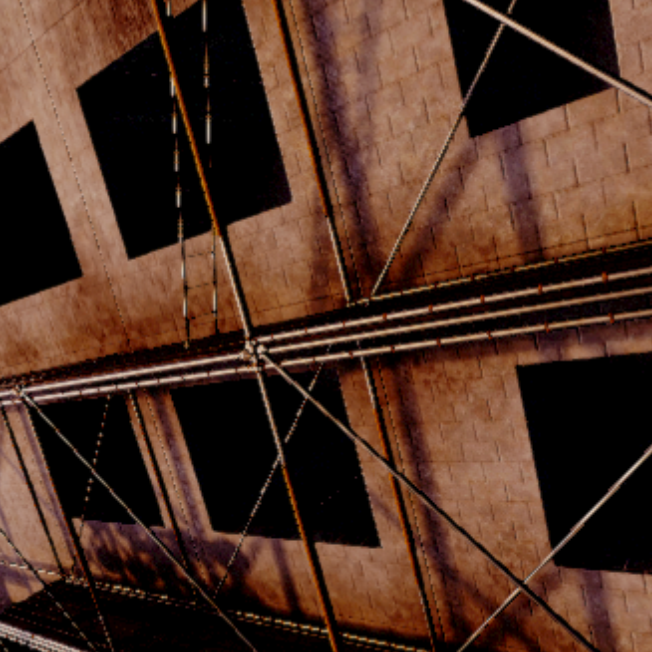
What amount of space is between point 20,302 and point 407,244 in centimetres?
717

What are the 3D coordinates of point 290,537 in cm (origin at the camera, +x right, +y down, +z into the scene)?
(-49, 282, 812)

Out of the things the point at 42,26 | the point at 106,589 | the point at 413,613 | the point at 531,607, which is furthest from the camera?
the point at 106,589

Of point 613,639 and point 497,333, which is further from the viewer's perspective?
point 613,639

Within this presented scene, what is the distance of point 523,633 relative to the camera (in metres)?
6.36

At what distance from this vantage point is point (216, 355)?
5503 mm

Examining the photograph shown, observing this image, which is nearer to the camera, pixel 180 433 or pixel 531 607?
pixel 531 607

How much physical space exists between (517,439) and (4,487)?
35.8 ft

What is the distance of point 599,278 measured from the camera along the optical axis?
3.59 m

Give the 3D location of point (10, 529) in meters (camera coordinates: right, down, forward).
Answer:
(-6.76, 4.39, 12.92)

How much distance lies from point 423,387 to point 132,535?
636cm

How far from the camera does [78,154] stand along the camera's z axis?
8614mm

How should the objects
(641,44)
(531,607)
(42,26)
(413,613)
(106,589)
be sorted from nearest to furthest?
(641,44) < (531,607) < (413,613) < (42,26) < (106,589)

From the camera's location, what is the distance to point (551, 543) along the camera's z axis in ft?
19.7

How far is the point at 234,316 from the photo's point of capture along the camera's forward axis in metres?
7.67

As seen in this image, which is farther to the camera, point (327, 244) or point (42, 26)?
point (42, 26)

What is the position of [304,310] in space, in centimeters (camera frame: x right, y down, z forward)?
(-26, -13, 705)

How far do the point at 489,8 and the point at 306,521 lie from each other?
3894mm

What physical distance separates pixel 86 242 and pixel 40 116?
175cm

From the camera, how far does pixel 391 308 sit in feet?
17.5

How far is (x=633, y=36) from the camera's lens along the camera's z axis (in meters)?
4.84

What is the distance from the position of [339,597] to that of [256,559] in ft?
4.57

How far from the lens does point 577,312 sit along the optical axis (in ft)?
17.8
